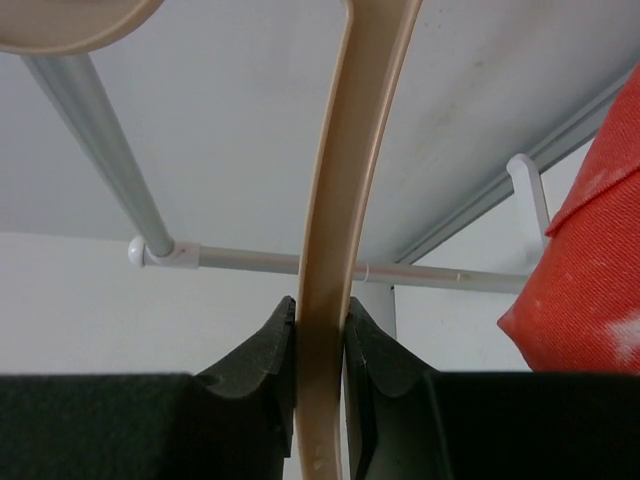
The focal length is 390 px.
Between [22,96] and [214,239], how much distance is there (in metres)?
0.521

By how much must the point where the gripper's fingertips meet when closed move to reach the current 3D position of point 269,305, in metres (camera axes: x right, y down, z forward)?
(-0.137, 0.139, 0.889)

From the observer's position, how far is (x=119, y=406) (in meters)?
0.033

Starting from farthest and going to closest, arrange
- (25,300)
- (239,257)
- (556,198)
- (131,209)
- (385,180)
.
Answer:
(25,300)
(385,180)
(556,198)
(239,257)
(131,209)

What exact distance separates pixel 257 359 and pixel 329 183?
0.153ft

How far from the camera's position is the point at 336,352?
115 mm

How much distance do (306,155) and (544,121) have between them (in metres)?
0.339

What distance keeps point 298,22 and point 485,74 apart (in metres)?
0.224

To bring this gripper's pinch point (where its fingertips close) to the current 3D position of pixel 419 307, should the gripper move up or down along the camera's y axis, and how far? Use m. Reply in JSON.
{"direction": "down", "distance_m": 0.117}

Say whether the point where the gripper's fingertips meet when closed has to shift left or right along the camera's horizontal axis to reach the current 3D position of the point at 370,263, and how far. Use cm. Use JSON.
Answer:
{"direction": "right", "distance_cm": 5.1}

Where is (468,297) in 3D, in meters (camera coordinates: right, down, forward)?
(0.252, 0.093, 0.679)

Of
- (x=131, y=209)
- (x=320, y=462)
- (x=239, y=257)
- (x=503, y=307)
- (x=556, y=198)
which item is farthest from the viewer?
(x=503, y=307)

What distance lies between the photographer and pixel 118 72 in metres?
0.479

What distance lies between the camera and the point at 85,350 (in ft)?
2.959

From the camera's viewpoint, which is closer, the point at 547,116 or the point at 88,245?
the point at 547,116

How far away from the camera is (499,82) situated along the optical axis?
46.6cm

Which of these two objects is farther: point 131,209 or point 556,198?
point 556,198

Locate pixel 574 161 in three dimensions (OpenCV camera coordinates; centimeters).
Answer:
(30.6, -10.0, 47.5)

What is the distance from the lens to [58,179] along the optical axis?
2.386ft

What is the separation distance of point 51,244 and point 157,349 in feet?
1.245

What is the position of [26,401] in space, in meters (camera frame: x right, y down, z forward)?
(-0.025, 0.013, 0.033)

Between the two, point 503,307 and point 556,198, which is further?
point 503,307

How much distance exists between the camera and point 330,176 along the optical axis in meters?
0.101

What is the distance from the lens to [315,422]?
121mm

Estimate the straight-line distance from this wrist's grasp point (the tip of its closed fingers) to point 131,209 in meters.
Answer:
0.158

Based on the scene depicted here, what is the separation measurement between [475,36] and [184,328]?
0.860m

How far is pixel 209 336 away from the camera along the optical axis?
0.974 m
